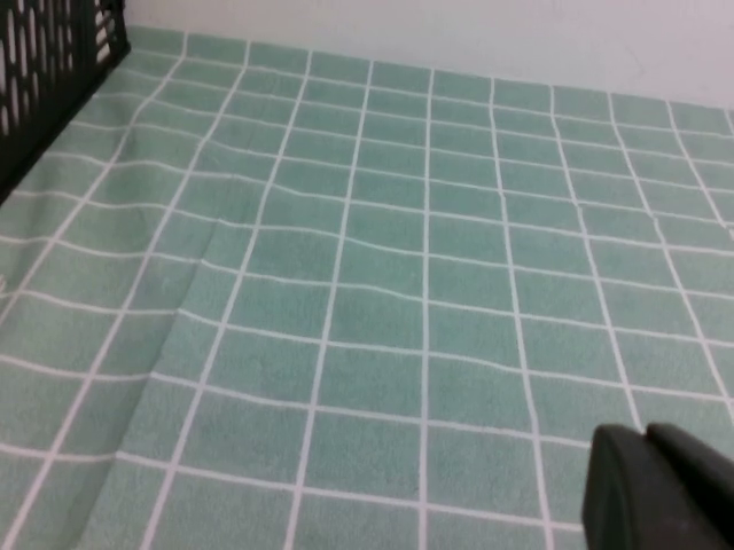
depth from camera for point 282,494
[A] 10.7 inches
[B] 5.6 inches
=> [A]
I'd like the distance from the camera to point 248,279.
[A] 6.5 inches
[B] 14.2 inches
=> [B]
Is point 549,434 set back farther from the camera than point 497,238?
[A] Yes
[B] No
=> [B]
